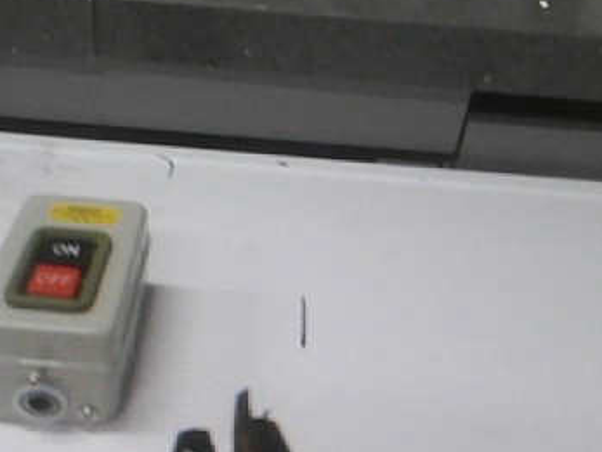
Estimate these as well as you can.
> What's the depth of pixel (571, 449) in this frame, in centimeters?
35.1
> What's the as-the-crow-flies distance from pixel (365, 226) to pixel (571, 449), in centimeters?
17.0
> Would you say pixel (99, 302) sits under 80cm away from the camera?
yes
